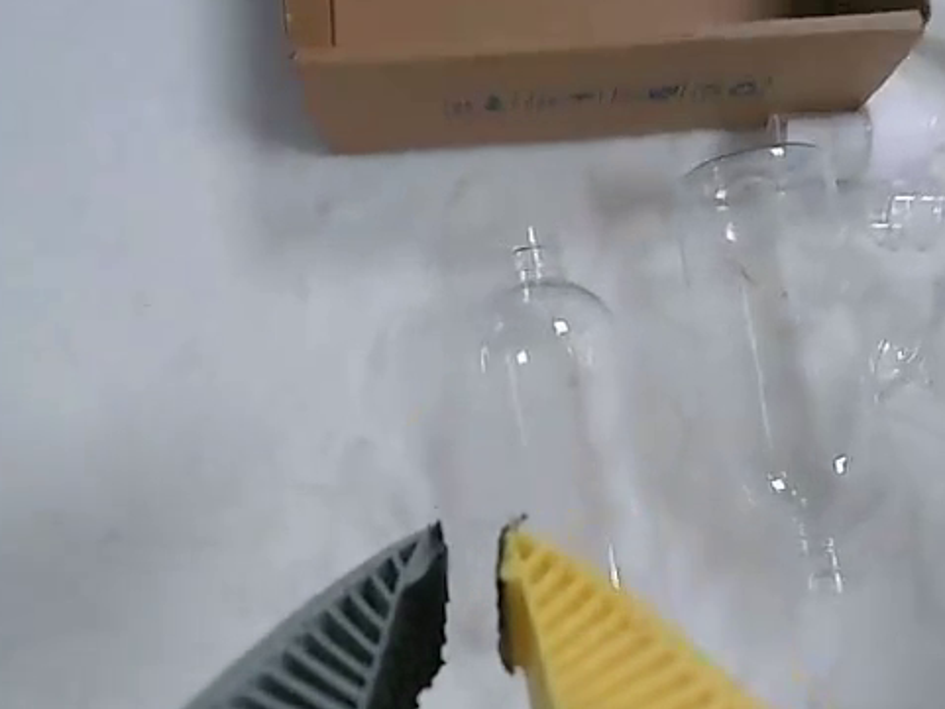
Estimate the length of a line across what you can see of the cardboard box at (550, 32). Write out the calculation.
Real size: about 16.3 cm
Edge pixels: (287, 32), (922, 32)
Size in pixels = 922 - 287 = 635 px
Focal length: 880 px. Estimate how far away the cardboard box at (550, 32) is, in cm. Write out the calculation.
Depth = focal length * real size / size in pixels = 880 * 16.3 / 635 = 22.6 cm
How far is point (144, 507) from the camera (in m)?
0.254
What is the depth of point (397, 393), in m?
0.259
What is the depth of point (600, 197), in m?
0.268
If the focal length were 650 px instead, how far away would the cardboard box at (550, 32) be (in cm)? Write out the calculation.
Depth = focal length * real size / size in pixels = 650 * 16.3 / 635 = 16.7 cm
